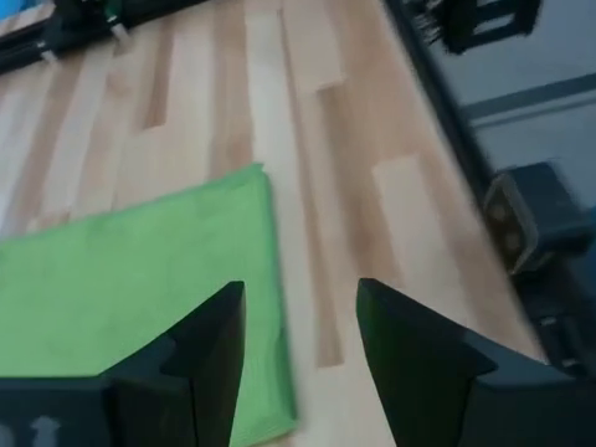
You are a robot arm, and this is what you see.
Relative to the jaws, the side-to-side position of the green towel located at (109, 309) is 4.7 in to the left.
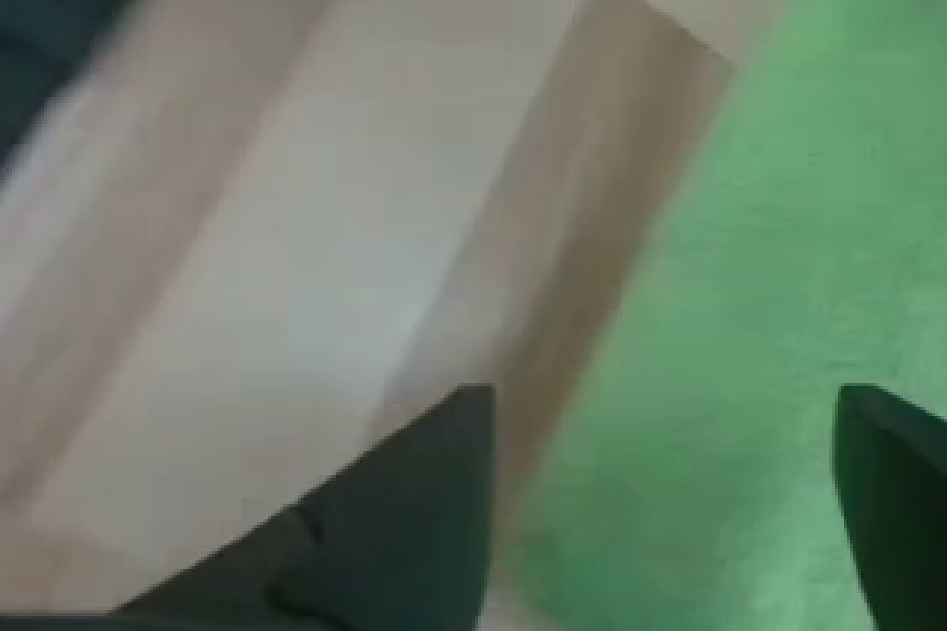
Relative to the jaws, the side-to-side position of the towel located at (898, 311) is 1.9 in to the right.
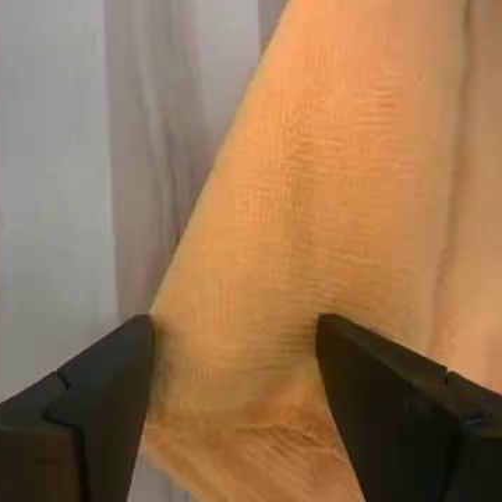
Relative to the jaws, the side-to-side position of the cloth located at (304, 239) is 0.7 in to the right.
